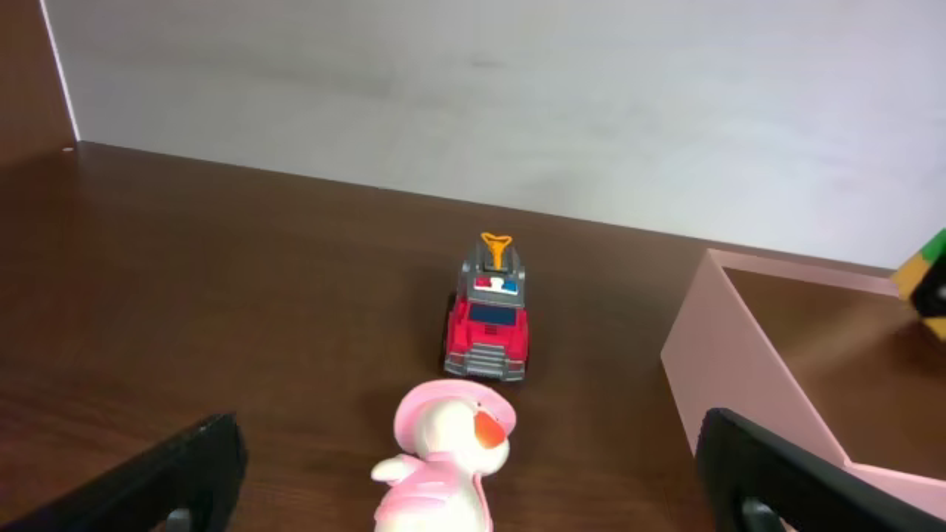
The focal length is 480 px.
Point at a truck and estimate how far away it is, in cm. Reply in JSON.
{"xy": [488, 318], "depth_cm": 32.2}
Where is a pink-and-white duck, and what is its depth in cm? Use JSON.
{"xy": [454, 418], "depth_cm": 23.9}
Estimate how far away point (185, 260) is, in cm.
42.1
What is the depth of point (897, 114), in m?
0.53
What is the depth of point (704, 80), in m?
0.53
